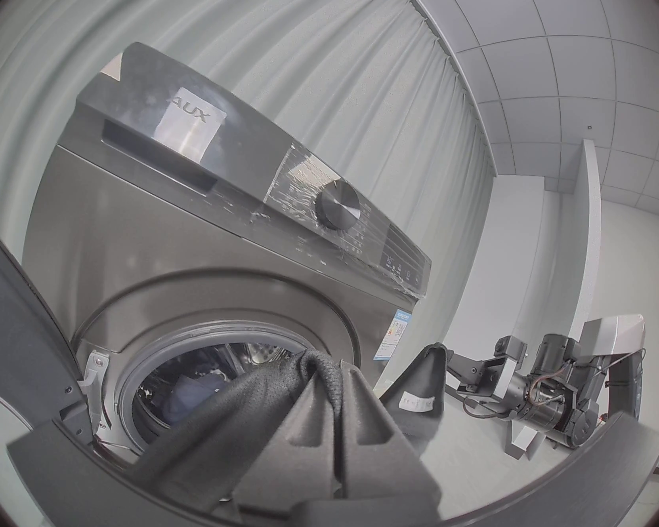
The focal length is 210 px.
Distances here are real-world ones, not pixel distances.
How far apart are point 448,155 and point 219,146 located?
71.34 inches

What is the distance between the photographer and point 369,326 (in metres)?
0.338

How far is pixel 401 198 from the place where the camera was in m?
1.138

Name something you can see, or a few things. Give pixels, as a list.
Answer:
- cloth [254, 409]

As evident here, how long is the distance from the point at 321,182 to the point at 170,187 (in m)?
0.157

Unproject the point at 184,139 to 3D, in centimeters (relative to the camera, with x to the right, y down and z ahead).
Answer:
(-12.4, -10.4, 13.5)

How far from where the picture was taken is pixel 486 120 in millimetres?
1664

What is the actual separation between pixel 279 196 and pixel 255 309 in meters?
0.132

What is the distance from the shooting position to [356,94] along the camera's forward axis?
2.677 feet

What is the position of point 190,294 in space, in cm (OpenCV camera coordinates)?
(-14.2, 3.2, 18.5)

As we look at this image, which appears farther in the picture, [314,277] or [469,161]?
[469,161]

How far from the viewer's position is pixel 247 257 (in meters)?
0.201

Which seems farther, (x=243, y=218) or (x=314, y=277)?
(x=314, y=277)

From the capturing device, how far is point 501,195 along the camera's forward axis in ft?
7.260

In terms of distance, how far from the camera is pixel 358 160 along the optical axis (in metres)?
0.910

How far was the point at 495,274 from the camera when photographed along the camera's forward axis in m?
2.027

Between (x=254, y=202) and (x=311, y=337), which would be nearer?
(x=254, y=202)

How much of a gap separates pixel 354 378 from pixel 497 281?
8.962 feet
